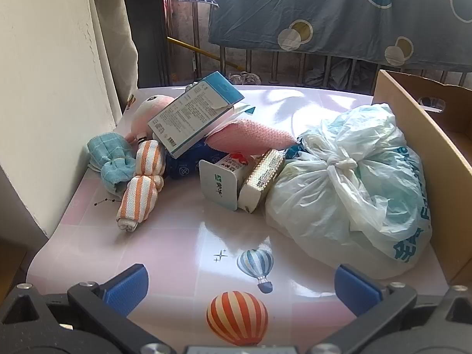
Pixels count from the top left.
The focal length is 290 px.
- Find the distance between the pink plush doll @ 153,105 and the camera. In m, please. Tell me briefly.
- From the lens, the pink plush doll @ 153,105 is about 0.449 m away.
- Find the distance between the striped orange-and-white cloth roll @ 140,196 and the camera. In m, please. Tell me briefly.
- From the lens, the striped orange-and-white cloth roll @ 140,196 is about 0.353 m away.
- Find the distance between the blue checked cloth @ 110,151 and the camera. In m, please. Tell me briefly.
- From the lens, the blue checked cloth @ 110,151 is about 0.441 m away.
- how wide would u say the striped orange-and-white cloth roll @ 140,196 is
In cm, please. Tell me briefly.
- The width across the striped orange-and-white cloth roll @ 140,196 works out to 4.2 cm.
